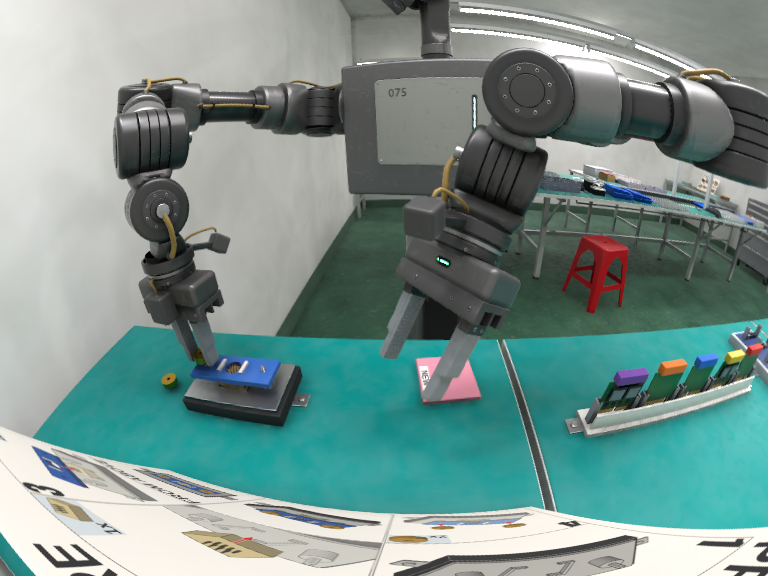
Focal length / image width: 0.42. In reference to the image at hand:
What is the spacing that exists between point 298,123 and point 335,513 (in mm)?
647

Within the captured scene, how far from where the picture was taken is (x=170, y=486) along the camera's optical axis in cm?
19.9

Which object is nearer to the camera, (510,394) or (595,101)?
(595,101)

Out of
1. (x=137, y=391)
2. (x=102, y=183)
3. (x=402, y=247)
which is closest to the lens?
(x=137, y=391)

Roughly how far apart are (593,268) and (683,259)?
2055mm

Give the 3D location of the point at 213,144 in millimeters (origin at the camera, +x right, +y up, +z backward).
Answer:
(-649, 546, -1027)

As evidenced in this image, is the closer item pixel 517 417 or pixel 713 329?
pixel 517 417

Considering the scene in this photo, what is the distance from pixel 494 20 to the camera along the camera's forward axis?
10.203ft

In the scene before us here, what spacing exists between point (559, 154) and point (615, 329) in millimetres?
3262

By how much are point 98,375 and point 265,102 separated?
619 mm

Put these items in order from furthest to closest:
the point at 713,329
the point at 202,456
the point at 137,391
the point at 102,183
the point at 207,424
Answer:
the point at 102,183 > the point at 713,329 > the point at 137,391 > the point at 207,424 > the point at 202,456

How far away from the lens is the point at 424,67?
0.483 metres

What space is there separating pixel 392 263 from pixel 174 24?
2.339 meters

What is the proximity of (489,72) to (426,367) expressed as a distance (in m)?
0.385

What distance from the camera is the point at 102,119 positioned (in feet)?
1.646

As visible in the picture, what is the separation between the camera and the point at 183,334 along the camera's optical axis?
1.239 feet

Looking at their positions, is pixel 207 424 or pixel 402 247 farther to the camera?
pixel 402 247

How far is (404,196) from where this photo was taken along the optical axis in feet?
14.588

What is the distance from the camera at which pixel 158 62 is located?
2.090 ft

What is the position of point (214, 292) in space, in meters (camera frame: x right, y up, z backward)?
(-0.204, -0.005, -0.352)

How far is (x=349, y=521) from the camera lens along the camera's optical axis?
0.214m

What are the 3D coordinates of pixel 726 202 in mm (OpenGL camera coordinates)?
(4886, 1220, -2604)

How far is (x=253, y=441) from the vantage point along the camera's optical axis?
35.4 centimetres
